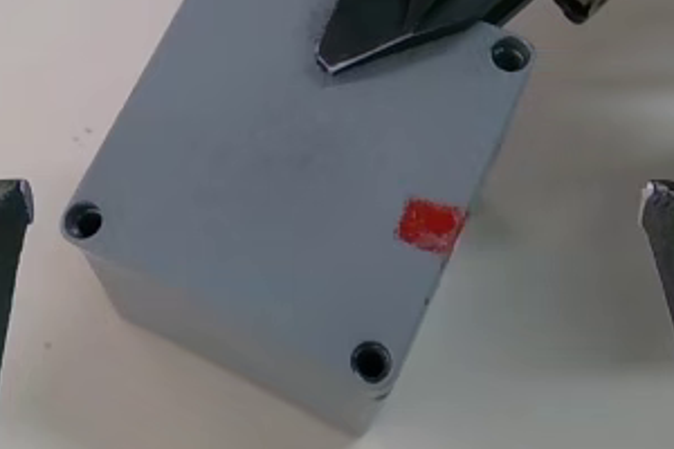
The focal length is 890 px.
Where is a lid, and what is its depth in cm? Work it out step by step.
Position in the image: (306, 178)
Endpoints: (135, 87), (454, 246)
Size in the image = √((454 − 135)² + (246 − 87)²) = 356 px
Real size ≈ 7.2 cm
Distance from the camera = focal length × real size ÷ size in the image = 890 × 7.2 ÷ 356 = 18.0 cm
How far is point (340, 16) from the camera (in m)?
0.18
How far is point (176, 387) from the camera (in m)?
0.21
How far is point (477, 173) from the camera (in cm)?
17.3
